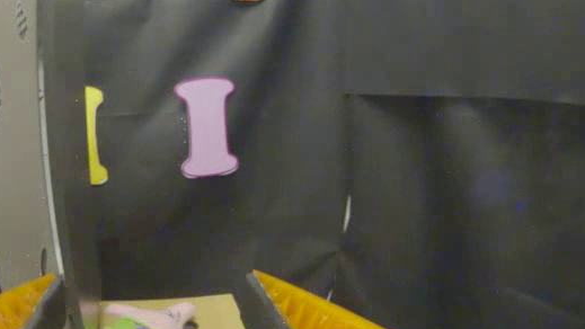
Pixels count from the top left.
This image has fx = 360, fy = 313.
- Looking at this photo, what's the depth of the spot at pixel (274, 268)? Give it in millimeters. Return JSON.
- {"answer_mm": 1132}
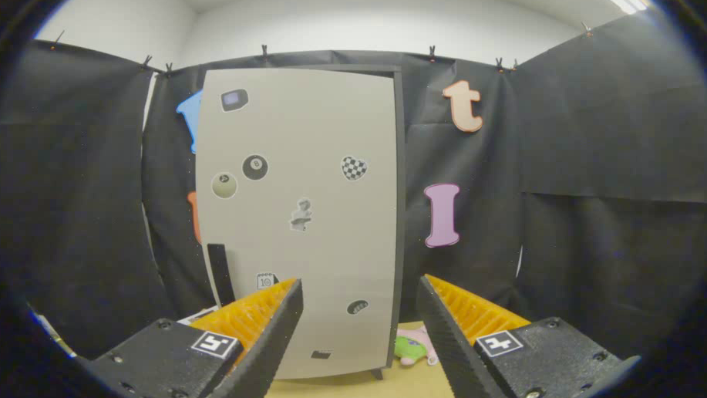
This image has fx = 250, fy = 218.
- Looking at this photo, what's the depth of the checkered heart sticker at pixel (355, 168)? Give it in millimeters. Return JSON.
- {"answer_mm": 408}
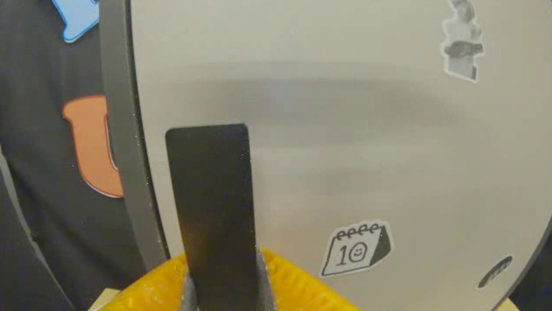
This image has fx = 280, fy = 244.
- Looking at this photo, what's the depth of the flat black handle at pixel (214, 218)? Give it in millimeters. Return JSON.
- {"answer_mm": 106}
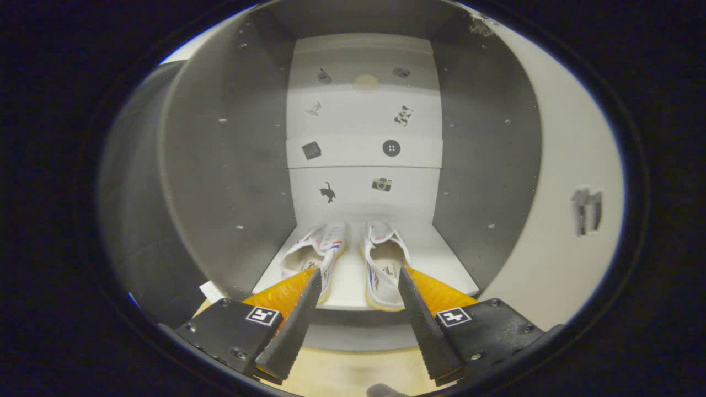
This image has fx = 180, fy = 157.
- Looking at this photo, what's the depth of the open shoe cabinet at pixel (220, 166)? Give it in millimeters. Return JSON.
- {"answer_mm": 167}
